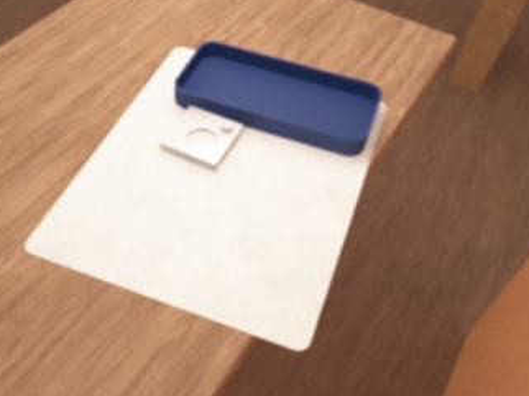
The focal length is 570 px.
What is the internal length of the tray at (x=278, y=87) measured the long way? roughly 27 cm
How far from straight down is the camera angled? roughly 42°
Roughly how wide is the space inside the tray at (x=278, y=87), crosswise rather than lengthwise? roughly 12 cm
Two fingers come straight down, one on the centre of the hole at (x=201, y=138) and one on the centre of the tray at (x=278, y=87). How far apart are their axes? roughly 14 cm
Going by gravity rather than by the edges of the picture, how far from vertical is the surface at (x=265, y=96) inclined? roughly 90°
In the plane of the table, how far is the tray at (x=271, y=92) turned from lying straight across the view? roughly 19°
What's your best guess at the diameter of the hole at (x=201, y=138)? roughly 4 cm
